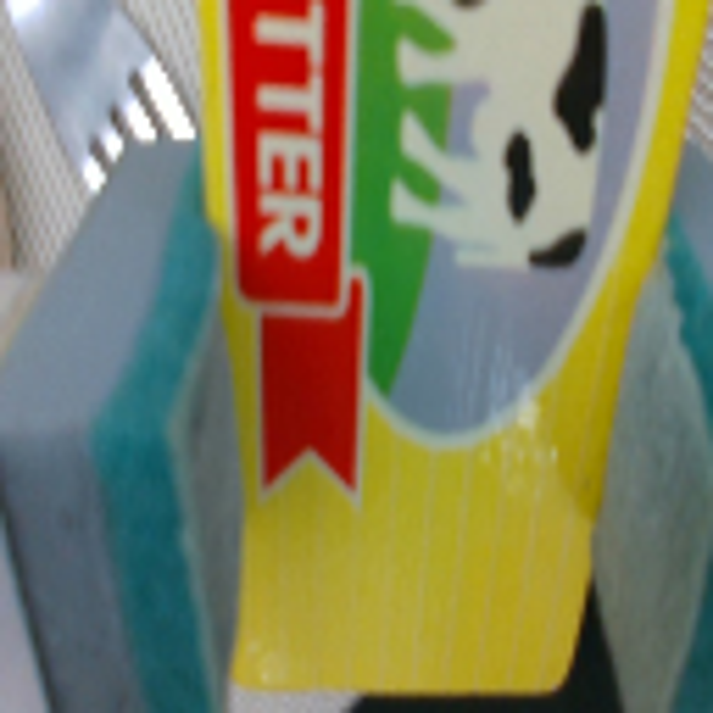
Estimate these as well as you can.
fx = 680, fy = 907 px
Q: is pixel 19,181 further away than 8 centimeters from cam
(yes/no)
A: yes
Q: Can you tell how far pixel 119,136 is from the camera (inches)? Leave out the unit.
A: 5.3
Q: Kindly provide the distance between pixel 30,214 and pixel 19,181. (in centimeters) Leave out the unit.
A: 0.5
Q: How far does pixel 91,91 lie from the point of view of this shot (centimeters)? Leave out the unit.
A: 13.4
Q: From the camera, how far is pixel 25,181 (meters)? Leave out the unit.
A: 0.141
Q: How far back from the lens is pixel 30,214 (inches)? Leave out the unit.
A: 5.6
